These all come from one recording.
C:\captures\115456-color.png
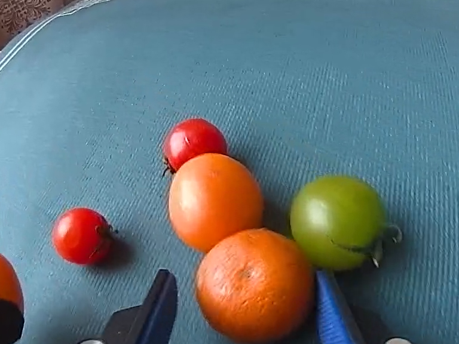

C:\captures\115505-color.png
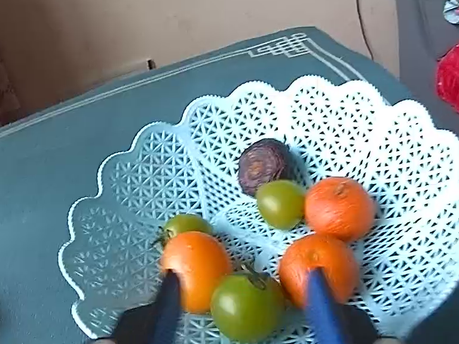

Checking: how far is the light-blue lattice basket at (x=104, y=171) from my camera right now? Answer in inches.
about 8.9 in
